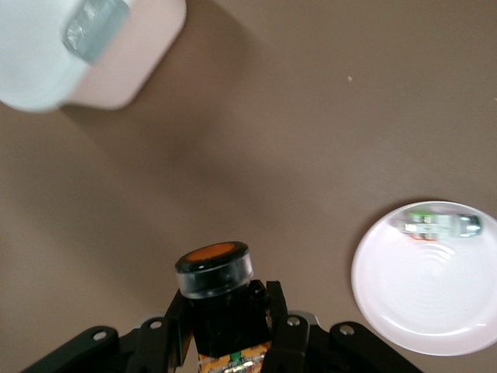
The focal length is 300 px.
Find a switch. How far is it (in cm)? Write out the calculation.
Location: (215, 270)
Edge pixels: (191, 317), (268, 298)
Apparent size = √((268 − 191)² + (317 − 298)²) = 79 px
Actual size ≈ 3.5 cm
Distance from the camera = focal length × actual size ÷ apparent size = 300 × 3.5 ÷ 79 = 13.3 cm
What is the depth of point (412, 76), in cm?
35.8
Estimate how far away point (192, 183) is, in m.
0.42
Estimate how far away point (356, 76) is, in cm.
37.0
